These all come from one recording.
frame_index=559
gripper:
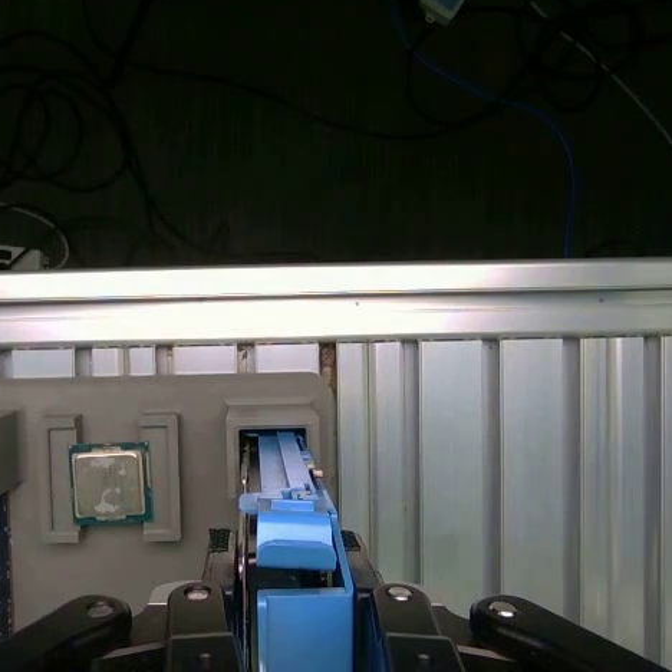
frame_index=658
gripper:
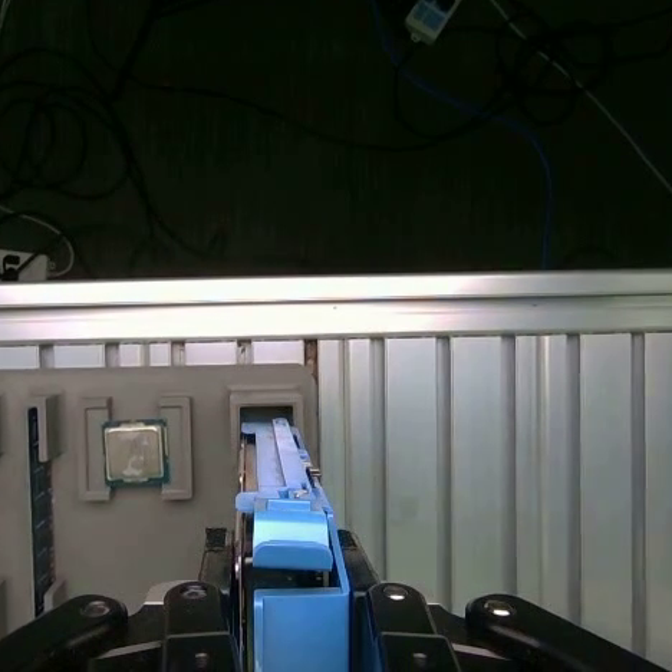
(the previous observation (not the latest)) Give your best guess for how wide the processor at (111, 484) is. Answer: 36 mm.
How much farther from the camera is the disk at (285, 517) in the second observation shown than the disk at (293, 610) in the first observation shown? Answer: 21 mm.
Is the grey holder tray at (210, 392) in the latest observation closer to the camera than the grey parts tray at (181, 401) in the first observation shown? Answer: No.
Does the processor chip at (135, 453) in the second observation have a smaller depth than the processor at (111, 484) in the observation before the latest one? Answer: No.
